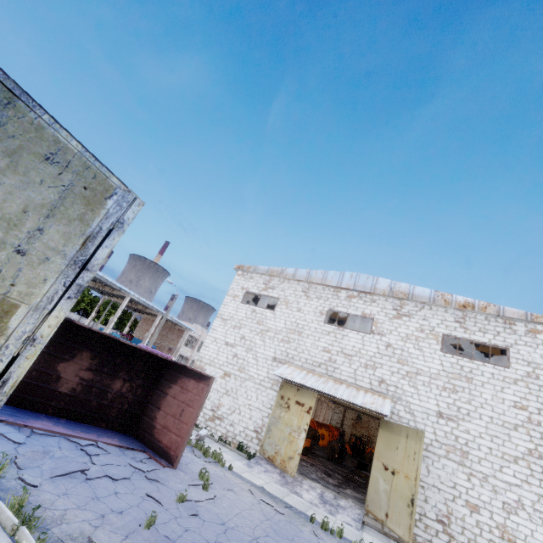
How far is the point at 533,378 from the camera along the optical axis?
12.6 metres

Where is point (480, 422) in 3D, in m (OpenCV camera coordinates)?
(9.60, 6.92, 12.47)

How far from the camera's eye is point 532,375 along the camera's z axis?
12695 millimetres

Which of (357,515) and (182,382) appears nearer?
(182,382)

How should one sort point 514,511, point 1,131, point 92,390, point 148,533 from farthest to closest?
point 514,511 → point 92,390 → point 148,533 → point 1,131

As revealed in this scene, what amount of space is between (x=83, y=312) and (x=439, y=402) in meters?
67.2

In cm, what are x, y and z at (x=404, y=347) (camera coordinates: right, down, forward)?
(737, 422, 1508)

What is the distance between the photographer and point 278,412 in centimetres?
1530

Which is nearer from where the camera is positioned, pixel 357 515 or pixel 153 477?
pixel 153 477

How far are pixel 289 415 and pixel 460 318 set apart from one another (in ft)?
35.1

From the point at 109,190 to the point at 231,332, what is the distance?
18.5 metres

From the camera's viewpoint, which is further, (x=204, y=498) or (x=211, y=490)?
(x=211, y=490)

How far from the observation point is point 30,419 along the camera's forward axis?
8.25m

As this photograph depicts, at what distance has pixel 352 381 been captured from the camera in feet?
49.4

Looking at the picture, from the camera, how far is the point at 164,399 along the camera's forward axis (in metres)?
10.6

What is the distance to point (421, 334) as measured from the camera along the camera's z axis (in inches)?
595

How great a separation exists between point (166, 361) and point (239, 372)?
6990 mm

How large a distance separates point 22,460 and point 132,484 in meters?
2.62

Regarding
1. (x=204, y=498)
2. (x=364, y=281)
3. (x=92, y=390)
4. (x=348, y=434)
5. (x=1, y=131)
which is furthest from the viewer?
(x=348, y=434)

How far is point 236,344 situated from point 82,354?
999 centimetres

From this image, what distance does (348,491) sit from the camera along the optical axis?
1493 cm

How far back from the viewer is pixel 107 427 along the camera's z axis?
10.0 metres

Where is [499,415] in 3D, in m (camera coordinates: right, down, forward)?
(10.38, 6.55, 12.38)
